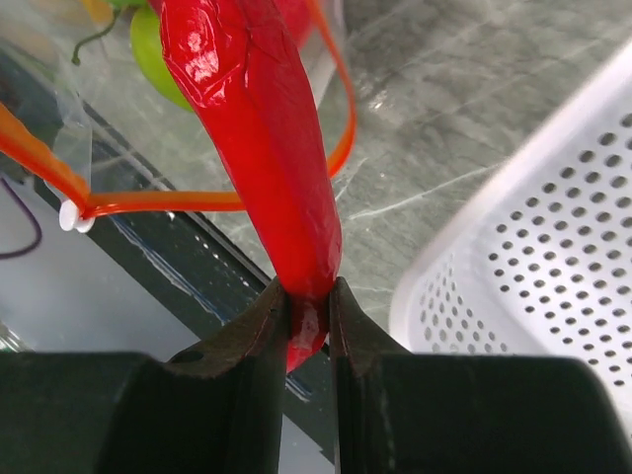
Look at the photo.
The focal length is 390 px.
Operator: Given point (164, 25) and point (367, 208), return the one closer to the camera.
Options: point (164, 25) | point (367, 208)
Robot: point (164, 25)
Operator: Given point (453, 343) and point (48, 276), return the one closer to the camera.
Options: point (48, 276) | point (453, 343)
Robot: point (453, 343)
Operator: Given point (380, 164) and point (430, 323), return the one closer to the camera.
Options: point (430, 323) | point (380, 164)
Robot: point (430, 323)
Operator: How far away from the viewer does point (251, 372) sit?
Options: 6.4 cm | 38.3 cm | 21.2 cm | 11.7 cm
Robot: 6.4 cm
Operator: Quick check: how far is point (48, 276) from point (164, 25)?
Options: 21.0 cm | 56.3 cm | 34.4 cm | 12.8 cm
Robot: 56.3 cm
